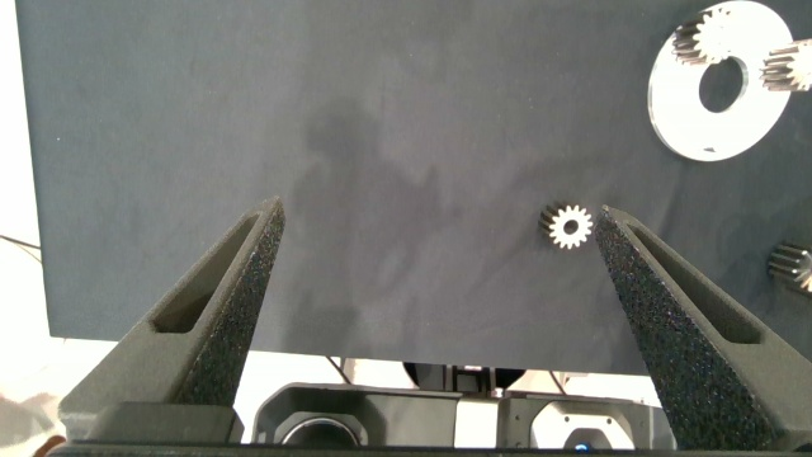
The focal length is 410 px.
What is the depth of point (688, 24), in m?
0.36
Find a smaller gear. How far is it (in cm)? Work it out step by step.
Pixel: (565, 222)
Edge pixels: (565, 206), (565, 248)
Apparent size = 248 - 206 = 42 px
Actual size ≈ 4.0 cm
Distance from the camera = focal length · actual size / apparent size = 410 · 4.0 / 42 = 39.0 cm
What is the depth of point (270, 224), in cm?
11.6
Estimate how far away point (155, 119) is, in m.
0.34
